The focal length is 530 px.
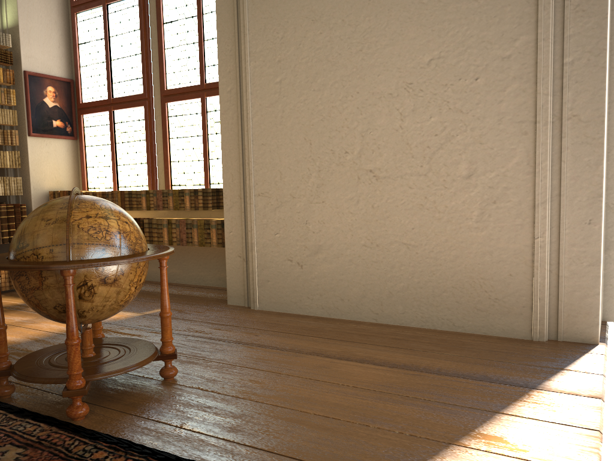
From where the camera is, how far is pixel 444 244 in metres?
5.06

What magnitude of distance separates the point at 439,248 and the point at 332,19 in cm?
256

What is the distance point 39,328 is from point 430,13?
16.5 feet

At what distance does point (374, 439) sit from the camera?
295cm

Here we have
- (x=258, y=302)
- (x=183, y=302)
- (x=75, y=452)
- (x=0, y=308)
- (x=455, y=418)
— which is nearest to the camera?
(x=75, y=452)

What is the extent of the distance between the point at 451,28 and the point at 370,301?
2717 mm

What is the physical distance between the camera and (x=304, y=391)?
3680mm

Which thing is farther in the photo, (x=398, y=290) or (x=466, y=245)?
(x=398, y=290)

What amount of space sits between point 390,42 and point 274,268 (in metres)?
2.68

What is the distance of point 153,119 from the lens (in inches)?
319

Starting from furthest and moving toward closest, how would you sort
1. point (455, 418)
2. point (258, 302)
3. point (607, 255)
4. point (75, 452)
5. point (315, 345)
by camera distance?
point (258, 302), point (607, 255), point (315, 345), point (455, 418), point (75, 452)

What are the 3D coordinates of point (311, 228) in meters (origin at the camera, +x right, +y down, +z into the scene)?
(0.05, -0.14, 5.78)

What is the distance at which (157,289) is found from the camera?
7717mm

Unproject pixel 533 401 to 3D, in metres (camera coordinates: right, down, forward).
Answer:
(1.45, 1.03, 3.41)

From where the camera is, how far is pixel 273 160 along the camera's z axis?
19.5 ft

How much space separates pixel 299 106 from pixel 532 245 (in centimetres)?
274

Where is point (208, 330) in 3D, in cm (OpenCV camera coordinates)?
(-99, 90, 536)

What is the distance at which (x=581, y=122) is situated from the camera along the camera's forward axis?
4.47 meters

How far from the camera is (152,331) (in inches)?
212

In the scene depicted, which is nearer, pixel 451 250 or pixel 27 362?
pixel 27 362

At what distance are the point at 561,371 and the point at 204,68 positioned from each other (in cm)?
591

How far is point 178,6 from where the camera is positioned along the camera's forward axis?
25.1 ft
